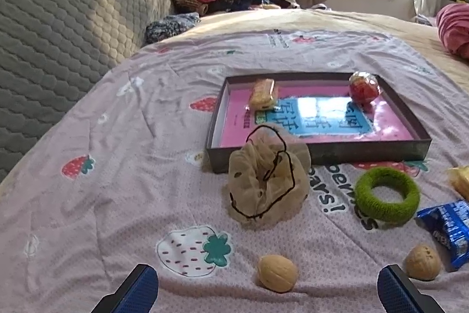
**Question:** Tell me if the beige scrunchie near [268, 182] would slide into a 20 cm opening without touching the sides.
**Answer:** yes

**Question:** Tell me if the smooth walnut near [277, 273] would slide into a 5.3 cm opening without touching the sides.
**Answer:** yes

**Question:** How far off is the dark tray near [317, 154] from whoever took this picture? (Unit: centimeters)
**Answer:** 32.0 cm

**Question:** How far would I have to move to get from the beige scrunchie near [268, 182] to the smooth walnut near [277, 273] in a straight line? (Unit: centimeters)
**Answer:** 10.2 cm

